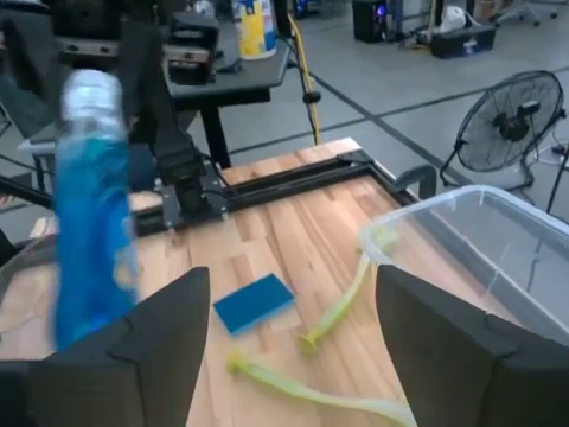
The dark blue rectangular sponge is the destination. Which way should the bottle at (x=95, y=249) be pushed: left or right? right
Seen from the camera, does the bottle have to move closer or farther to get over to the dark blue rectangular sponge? farther
